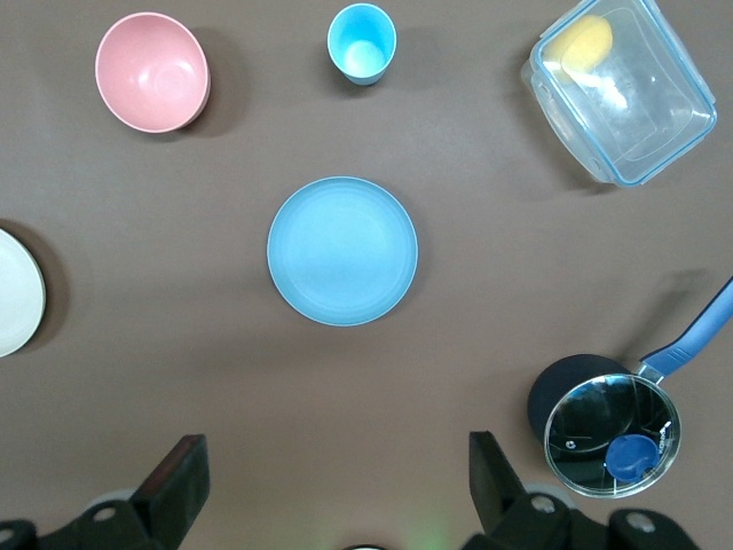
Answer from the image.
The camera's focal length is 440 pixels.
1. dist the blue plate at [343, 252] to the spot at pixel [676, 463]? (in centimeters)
57.8
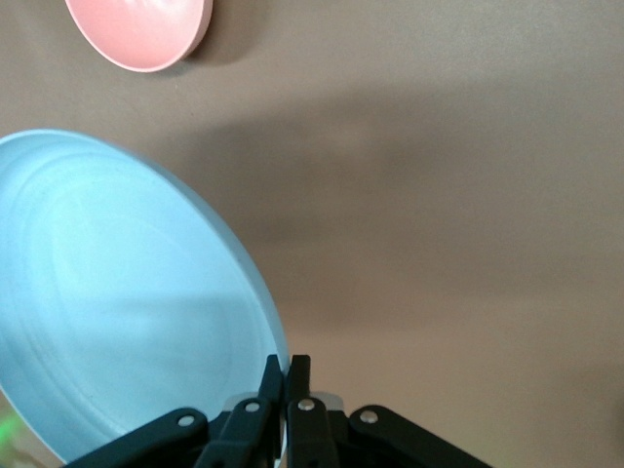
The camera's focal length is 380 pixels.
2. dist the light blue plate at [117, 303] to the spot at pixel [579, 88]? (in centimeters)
37.4
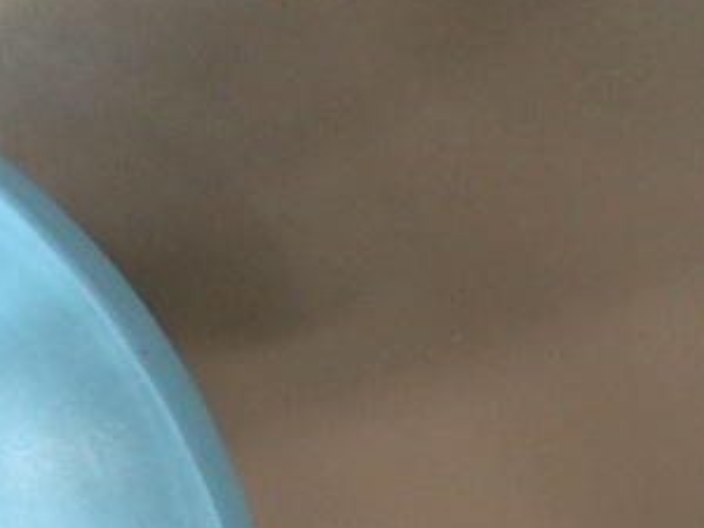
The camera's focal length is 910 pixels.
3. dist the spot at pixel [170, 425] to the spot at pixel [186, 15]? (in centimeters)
29.5
